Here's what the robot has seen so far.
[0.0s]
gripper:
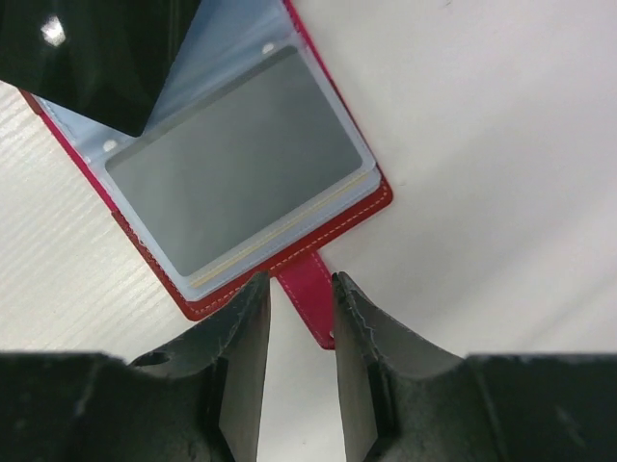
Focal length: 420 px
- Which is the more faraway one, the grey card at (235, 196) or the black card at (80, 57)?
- Probably the grey card.
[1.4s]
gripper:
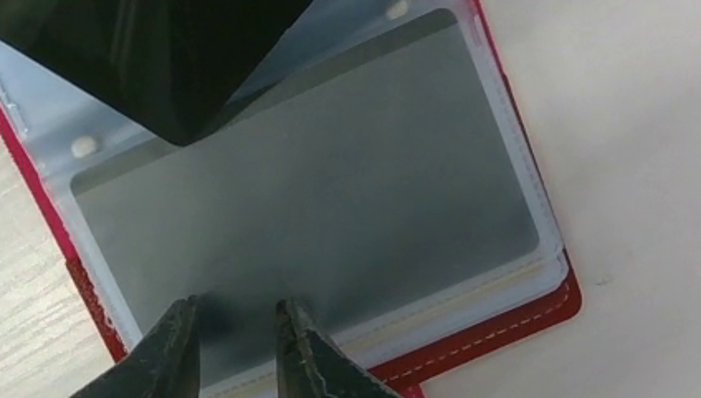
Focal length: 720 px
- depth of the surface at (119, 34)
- 12.2 cm or so.
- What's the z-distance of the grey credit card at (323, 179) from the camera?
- Roughly 14.7 cm.
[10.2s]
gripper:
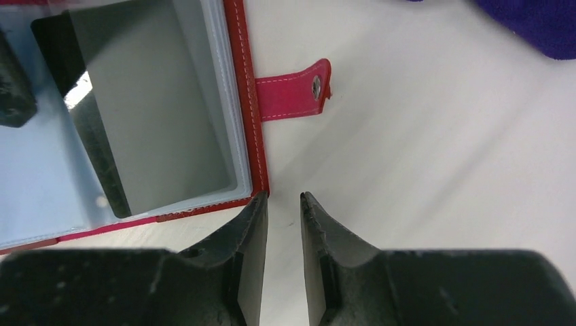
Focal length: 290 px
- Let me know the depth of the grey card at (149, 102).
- It's 12.7 cm away.
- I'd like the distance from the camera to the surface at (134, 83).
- Maybe 12.4 cm.
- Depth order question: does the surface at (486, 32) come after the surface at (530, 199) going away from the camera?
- no
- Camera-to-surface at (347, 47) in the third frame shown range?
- Somewhere near 15.1 cm.
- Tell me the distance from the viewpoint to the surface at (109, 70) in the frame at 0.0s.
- 13.8 cm, roughly.
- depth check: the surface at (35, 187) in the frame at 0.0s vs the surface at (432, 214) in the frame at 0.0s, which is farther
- The surface at (432, 214) in the frame at 0.0s is farther.
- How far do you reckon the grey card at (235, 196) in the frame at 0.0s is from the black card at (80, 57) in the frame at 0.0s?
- Around 6.9 cm.
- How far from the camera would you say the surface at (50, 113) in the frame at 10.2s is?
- It's roughly 12.3 cm from the lens.
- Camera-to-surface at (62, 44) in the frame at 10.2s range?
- Depth: 11.7 cm.
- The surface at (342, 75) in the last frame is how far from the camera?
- I'd say 15.3 cm.
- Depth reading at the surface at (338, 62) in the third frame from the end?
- That's 16.8 cm.
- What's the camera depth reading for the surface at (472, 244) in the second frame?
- The camera is 15.4 cm from the surface at (472, 244) in the second frame.
